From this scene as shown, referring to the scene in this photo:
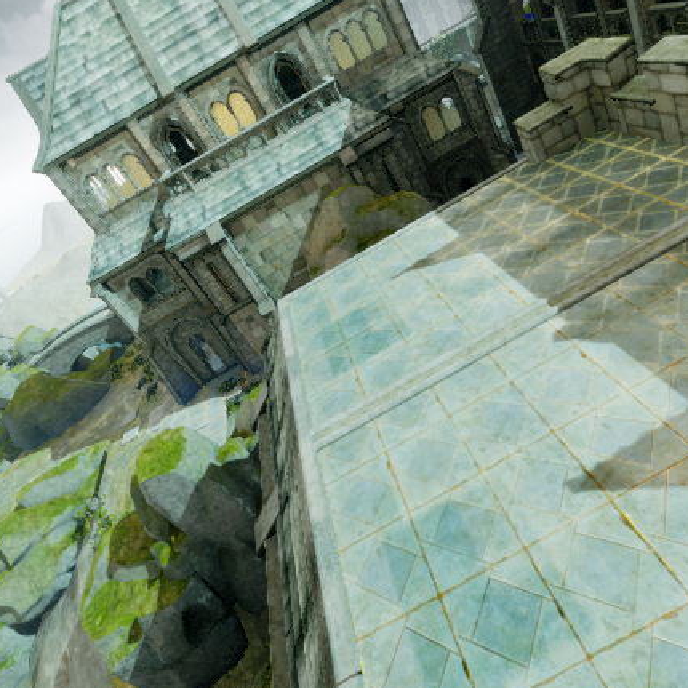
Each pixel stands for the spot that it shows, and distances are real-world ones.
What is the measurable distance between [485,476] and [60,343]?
170 feet

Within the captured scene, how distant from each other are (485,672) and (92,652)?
26978mm

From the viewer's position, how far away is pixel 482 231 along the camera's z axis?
10.4m

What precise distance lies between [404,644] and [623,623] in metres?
2.01

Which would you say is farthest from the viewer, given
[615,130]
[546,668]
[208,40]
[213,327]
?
[213,327]

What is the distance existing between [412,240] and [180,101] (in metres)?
17.2

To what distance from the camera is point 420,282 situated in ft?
33.1

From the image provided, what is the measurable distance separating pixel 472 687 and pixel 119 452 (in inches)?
1124

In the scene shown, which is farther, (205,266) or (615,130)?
(205,266)

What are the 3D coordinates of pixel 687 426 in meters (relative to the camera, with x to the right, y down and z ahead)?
(3.60, 0.82, 5.49)

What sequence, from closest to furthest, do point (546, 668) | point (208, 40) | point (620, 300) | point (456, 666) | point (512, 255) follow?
point (546, 668) < point (456, 666) < point (620, 300) < point (512, 255) < point (208, 40)

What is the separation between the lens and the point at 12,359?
58.3 meters

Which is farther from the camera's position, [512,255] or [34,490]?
[34,490]

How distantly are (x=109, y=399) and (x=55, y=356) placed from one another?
18.4 m

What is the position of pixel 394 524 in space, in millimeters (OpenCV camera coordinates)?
(606, 2081, 6436)

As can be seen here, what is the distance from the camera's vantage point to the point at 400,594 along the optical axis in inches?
228

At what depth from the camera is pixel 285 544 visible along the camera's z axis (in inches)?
346

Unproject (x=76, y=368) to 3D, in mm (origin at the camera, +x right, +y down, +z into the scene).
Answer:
(-27953, 2164, 54647)

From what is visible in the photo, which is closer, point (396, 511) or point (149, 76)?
point (396, 511)

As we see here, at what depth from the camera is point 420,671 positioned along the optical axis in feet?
17.0

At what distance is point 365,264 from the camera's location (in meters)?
11.8

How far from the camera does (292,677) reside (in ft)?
24.3

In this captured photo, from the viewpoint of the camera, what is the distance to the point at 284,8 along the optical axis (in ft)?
72.1
